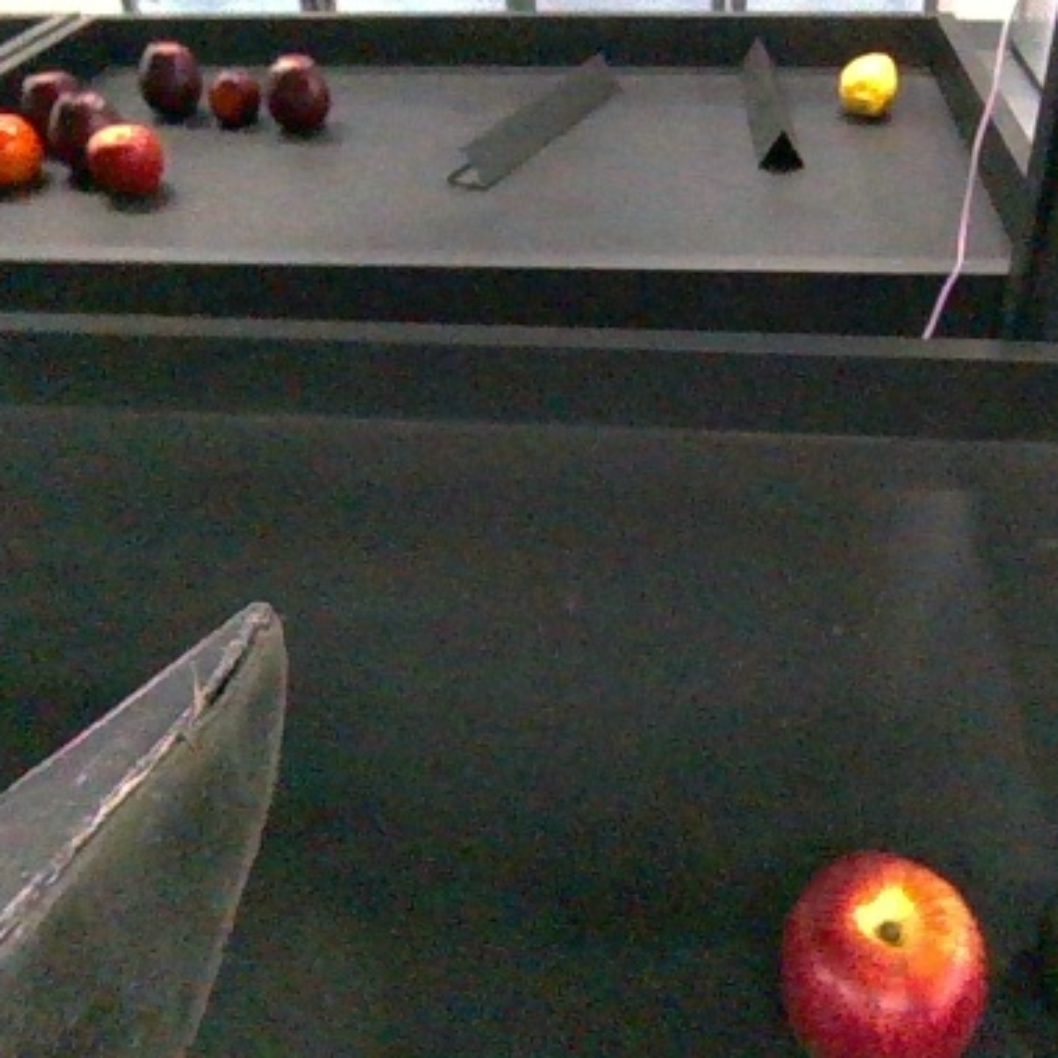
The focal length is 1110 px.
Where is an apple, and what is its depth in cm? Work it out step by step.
Location: (884, 948)
Endpoints: (781, 955), (984, 955)
Size in the image = 984 − 781 = 203 px
Physical size ≈ 8.0 cm
Depth = focal length × physical size ÷ size in the image = 1110 × 8.0 ÷ 203 = 43.7 cm
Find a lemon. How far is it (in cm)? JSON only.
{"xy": [873, 79], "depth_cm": 132.3}
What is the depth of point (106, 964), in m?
0.073
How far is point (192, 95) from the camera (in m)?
1.396
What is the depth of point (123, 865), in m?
0.074
